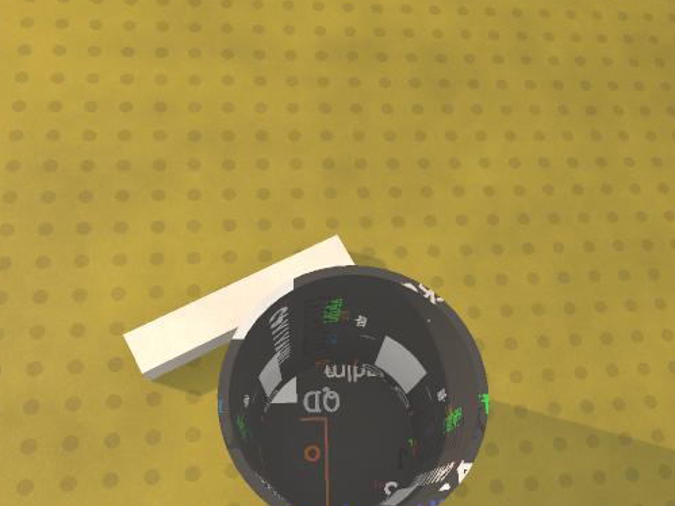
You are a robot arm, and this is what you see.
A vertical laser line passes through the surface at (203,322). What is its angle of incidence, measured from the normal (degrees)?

0

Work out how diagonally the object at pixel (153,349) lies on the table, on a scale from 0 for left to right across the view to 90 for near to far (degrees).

28

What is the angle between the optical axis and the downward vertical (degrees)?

23

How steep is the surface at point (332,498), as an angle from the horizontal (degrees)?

0

